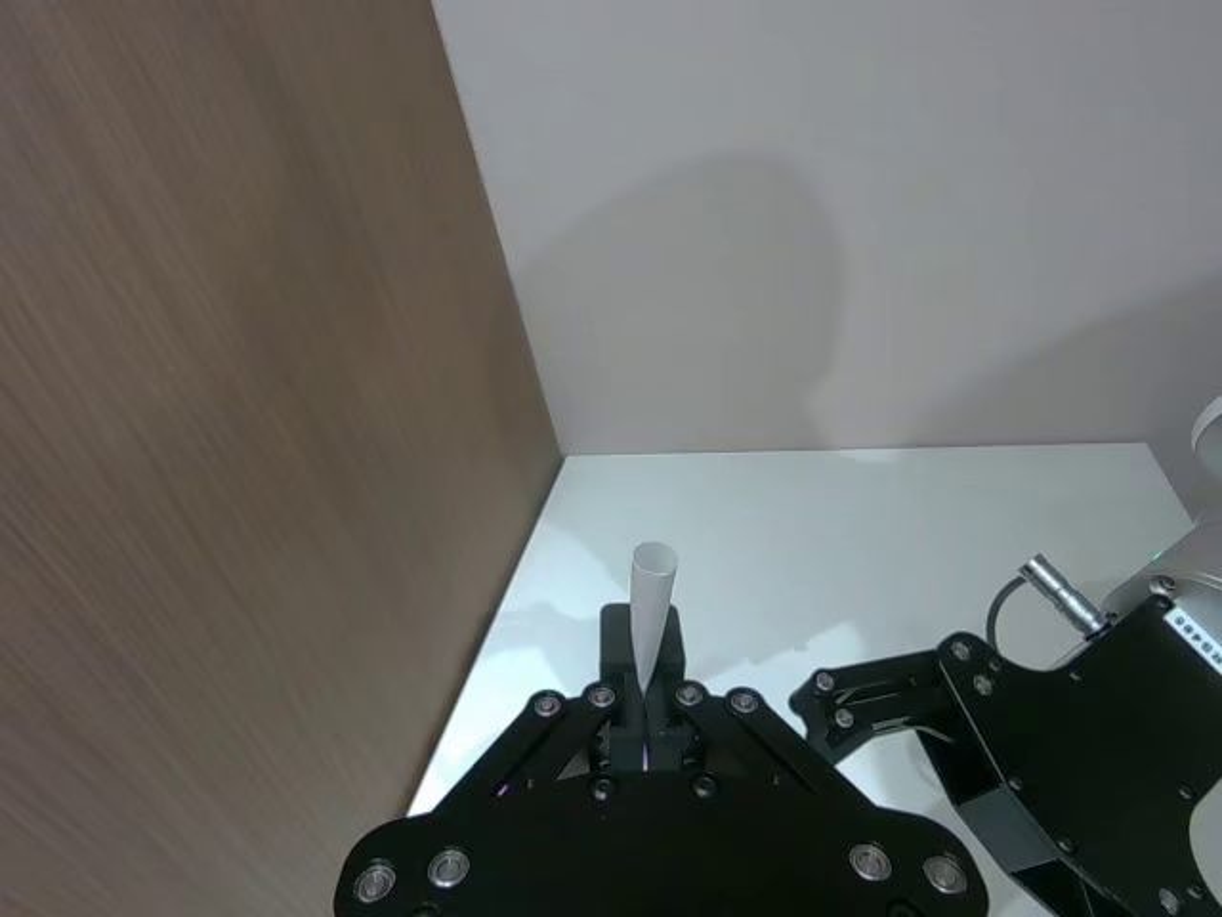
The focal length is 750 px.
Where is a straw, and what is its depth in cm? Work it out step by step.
Position in the image: (657, 589)
Endpoints: (641, 688), (657, 544)
Apparent span = sqrt((657 - 641)^2 + (688 - 544)^2) = 145 px
Actual span ≈ 3.0 cm
Distance from the camera = focal length * actual span / apparent span = 750 * 3.0 / 145 = 15.5 cm
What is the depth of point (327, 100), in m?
0.408
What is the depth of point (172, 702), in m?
0.304
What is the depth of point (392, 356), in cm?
46.5
